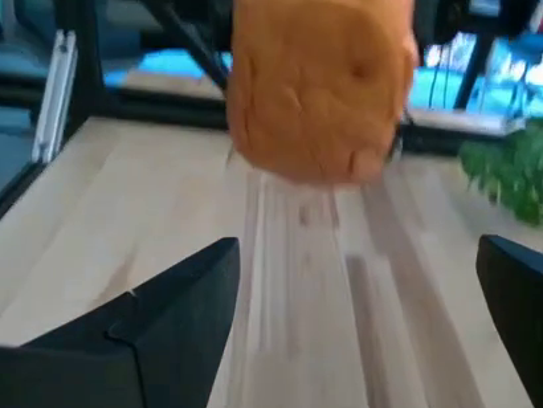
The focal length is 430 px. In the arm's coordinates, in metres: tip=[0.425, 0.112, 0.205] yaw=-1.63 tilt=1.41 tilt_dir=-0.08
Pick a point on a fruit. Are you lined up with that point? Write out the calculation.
Fruit: at (318, 72)
Where the gripper would land if it went straight down: below the image
Offset right in the image ~ -0.019 m
Offset up in the image ~ 0.008 m
Image right, in the arm's axes = (cos(yaw), sin(yaw)) = (cos(-1.63), sin(-1.63)) = (-0.059, -0.998)
Image up, in the arm's axes = (-sin(yaw), cos(yaw)) = (0.998, -0.059)
Move = offset right * image right + offset up * image up = -0.019 * (-0.059, -0.998) + 0.008 * (0.998, -0.059) = (0.009, 0.018) m
Goal = tip + move = (0.425, 0.112) + (0.009, 0.018) = (0.434, 0.130) m
Distance to move = sqrt(0.009**2 + 0.018**2) = 0.02012 m
Lined up (within 0.02 m)? 0.02012 >= 0.02, so no
